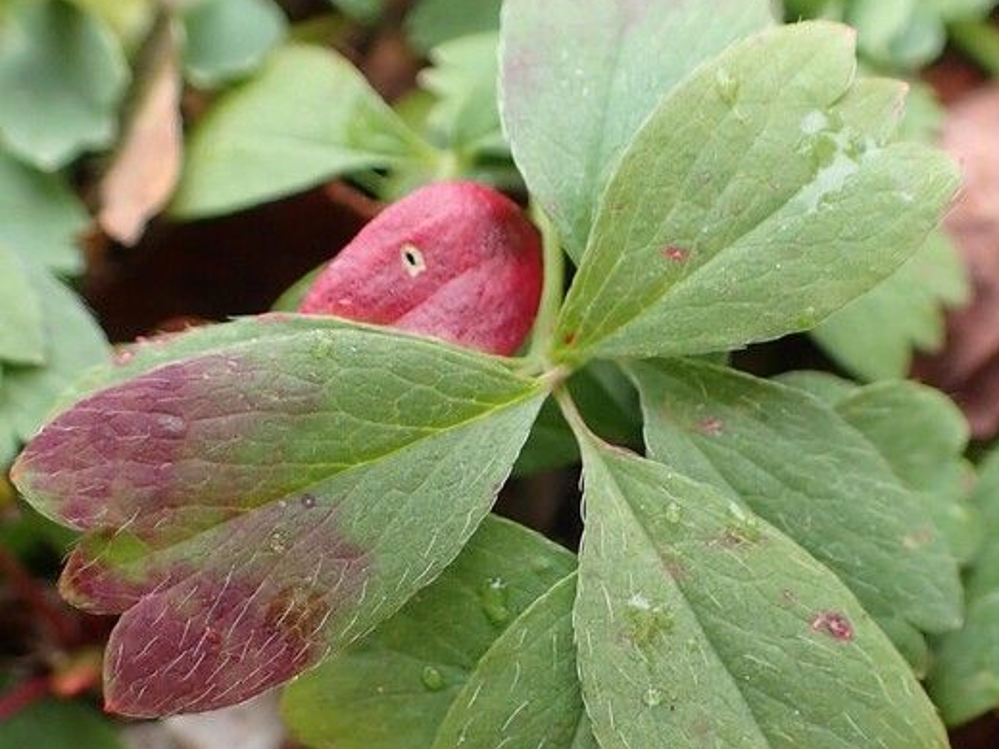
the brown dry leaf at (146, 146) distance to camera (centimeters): 9.1
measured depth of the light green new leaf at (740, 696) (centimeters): 7.2
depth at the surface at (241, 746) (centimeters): 9.2
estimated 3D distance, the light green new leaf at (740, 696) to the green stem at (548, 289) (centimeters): 1.9
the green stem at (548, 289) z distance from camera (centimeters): 8.0
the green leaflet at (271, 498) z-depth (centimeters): 7.0
